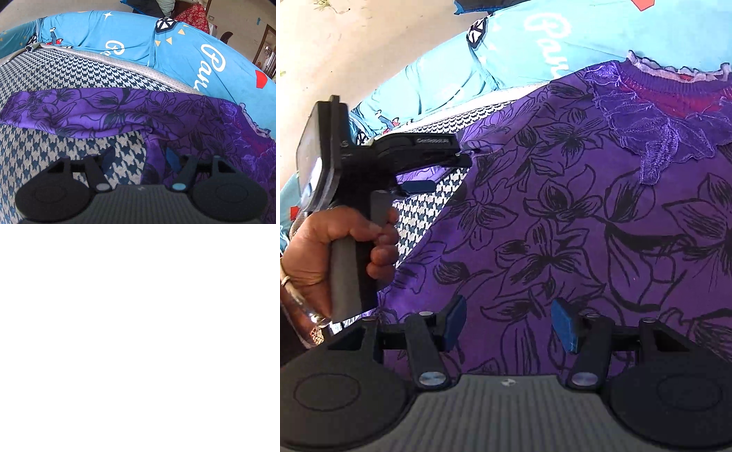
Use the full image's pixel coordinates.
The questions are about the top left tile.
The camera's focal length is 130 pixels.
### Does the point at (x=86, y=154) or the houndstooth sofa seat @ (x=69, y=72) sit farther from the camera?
the houndstooth sofa seat @ (x=69, y=72)

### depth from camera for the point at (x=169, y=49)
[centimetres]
31.2 centimetres

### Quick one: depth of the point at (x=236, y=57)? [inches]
10.2 inches

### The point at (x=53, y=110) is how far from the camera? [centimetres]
19.9 centimetres

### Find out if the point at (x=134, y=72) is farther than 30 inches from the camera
nope

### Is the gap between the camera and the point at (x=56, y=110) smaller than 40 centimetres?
yep

